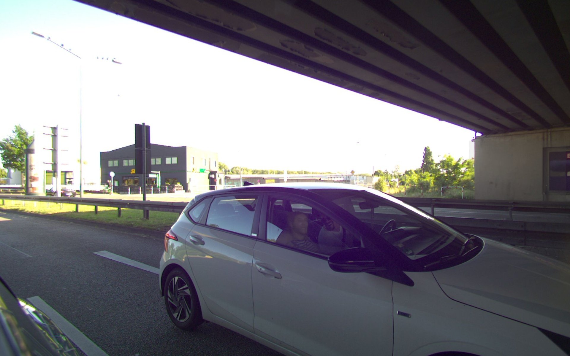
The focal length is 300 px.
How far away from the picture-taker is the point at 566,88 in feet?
39.1

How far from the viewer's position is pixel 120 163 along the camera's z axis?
51.9 metres

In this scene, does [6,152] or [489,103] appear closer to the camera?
[489,103]

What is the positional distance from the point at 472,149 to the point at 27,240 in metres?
25.5

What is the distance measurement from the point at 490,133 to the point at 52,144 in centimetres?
3138

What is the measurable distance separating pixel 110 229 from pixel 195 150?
138 ft

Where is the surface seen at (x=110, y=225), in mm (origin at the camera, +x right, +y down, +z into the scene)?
(-5624, 1541, 9784)

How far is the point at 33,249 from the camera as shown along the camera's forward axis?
6.98 meters

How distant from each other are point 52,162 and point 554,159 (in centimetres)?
3337

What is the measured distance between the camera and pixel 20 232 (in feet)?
31.2

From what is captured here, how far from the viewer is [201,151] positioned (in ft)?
170

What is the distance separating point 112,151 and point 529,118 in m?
56.3

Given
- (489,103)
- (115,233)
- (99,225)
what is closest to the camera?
(115,233)

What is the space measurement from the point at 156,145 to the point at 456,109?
1787 inches

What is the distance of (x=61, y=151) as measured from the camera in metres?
21.3

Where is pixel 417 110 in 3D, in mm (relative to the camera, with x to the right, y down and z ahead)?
(6900, -3261, 14897)

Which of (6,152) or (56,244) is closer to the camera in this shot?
(56,244)

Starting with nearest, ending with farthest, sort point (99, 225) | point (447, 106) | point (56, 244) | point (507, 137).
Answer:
point (56, 244) < point (99, 225) < point (447, 106) < point (507, 137)

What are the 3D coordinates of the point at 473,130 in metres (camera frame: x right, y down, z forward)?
(13.44, -3.14, 20.60)

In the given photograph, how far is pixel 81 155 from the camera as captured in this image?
62.7 feet

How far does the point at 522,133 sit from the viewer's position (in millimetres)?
19700

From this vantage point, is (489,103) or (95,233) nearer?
(95,233)

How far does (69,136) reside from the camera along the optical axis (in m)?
21.8
